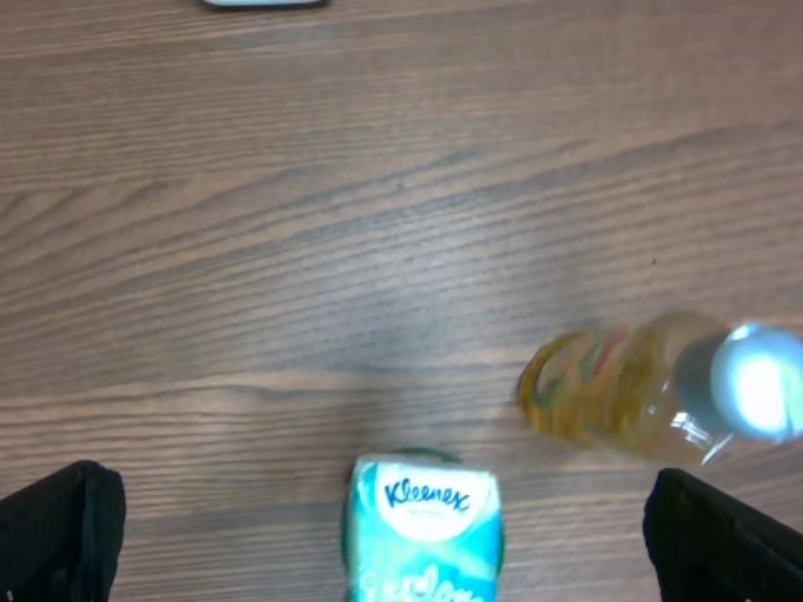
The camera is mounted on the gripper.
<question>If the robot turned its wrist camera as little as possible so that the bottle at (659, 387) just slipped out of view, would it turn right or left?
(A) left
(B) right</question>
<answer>A</answer>
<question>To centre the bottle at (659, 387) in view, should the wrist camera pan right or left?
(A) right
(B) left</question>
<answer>A</answer>
